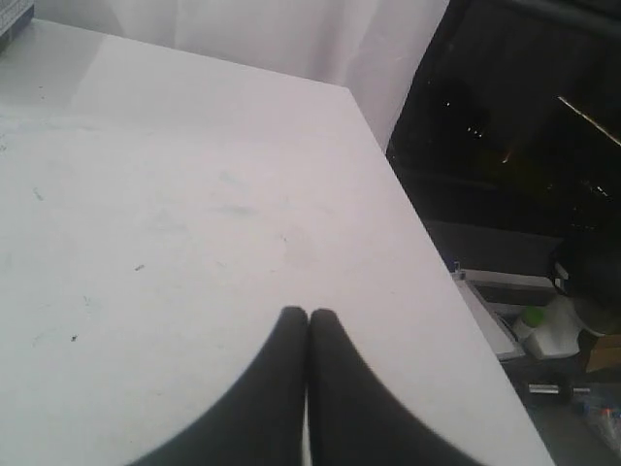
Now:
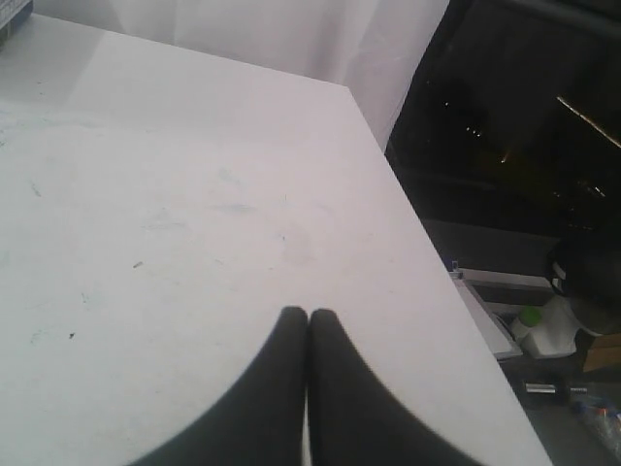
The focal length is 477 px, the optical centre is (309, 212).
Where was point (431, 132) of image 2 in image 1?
[432, 133]
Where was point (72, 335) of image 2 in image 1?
[74, 338]
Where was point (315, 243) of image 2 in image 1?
[316, 244]
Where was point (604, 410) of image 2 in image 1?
[607, 410]
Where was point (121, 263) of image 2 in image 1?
[122, 266]
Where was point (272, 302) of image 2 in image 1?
[273, 303]
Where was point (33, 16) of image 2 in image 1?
[34, 20]
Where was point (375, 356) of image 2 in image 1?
[376, 358]
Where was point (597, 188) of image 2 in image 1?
[599, 188]
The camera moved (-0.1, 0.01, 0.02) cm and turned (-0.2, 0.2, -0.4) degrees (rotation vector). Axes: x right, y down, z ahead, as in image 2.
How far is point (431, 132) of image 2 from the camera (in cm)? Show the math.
Match in image 1: (432, 133)
Lens distortion: small
Corrected for the turn = (432, 133) rotated by (0.2, -0.2, 0.4) degrees = (431, 132)
Parallax in x = 431 - 431 = 0 px, too small to triangulate
Estimated depth ~ 223.2 cm
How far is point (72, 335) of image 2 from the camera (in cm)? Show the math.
Match in image 1: (74, 338)
Lens distortion: small
Corrected for the turn = (74, 338) rotated by (0.2, -0.2, 0.4) degrees = (71, 335)
Parallax in x = 71 - 72 = -1 px, too small to triangulate
Estimated depth ~ 28.2 cm
